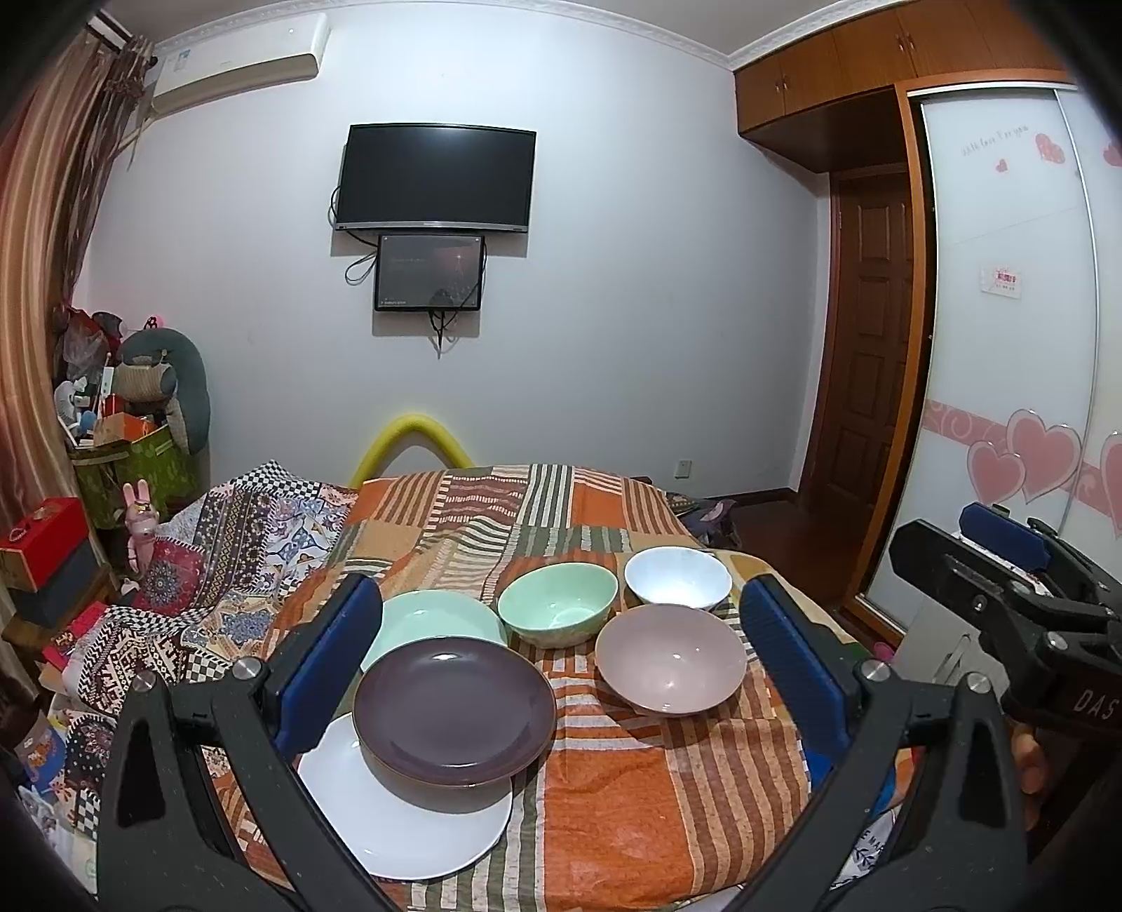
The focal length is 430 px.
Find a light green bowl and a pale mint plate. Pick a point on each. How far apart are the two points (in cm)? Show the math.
Light green bowl: at (559, 606), depth ≈ 53.1 cm
Pale mint plate: at (430, 612), depth ≈ 52.0 cm
Offset across the image ≈ 17.0 cm
Depth offset = 53.1 - 52.0 = 1.1 cm
Distance = √(offset across the image² + depth offset²) = √(17.0² + 1.1²) = 17.0 cm
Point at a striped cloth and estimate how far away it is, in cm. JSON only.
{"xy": [637, 812], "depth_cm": 26.6}
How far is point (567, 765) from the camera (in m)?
0.313
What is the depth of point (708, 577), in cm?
55.9
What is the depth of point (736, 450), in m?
2.201
